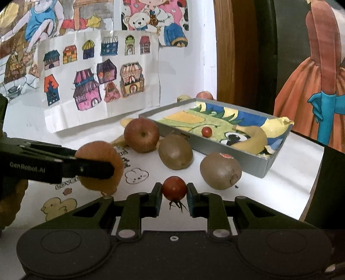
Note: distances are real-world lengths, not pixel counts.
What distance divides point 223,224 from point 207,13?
0.709 meters

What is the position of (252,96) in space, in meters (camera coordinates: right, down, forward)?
(0.354, -0.236, 0.643)

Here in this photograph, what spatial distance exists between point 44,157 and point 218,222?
0.130m

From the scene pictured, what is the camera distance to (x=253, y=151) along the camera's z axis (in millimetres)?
266

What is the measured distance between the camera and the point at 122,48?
38.5 centimetres

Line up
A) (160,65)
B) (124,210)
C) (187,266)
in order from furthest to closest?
(160,65) > (124,210) > (187,266)

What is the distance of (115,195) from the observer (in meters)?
0.222

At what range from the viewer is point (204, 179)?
228mm

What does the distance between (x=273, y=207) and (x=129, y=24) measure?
55.3 cm

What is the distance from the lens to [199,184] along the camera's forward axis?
237 millimetres

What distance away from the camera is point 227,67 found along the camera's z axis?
52.0 cm

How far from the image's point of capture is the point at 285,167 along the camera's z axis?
25.2 cm

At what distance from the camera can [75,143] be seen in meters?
0.378

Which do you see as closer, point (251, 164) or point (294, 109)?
point (251, 164)

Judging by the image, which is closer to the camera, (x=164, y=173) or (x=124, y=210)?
(x=124, y=210)

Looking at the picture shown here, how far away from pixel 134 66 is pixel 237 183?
0.421 m

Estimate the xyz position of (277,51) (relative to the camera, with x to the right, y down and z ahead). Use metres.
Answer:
(0.444, -0.421, 0.491)
